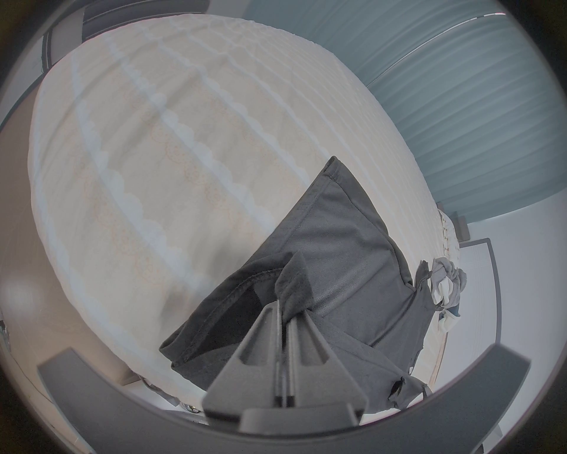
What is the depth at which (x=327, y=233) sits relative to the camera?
6.73 inches

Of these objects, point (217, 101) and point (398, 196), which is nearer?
point (217, 101)

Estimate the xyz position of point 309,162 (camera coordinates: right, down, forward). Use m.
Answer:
(0.035, -0.086, 0.193)

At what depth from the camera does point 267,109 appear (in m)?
0.178

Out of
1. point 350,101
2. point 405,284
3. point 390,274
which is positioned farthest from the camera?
point 350,101

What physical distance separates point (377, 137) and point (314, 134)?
0.342 meters

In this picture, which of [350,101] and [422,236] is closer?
[350,101]

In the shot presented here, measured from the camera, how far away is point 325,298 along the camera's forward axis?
0.148 meters

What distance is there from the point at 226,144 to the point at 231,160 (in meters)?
0.021

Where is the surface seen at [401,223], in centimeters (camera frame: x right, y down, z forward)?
(29.7, -1.0, 32.7)

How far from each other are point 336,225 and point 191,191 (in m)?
0.159

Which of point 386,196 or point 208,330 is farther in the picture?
point 386,196

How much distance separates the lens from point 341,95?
35.2cm

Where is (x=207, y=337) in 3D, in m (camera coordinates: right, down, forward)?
(-0.055, 0.081, 0.090)

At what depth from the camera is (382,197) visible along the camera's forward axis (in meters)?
0.293

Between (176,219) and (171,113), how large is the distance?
0.373ft

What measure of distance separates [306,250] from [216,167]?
117 mm

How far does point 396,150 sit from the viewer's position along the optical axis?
0.521 m

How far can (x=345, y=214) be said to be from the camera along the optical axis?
19.5 cm

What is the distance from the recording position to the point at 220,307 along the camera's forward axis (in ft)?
0.326

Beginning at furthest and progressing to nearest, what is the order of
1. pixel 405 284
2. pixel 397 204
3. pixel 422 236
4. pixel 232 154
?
pixel 422 236
pixel 397 204
pixel 405 284
pixel 232 154

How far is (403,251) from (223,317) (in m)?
0.388

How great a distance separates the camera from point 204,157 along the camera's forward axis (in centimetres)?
12.4
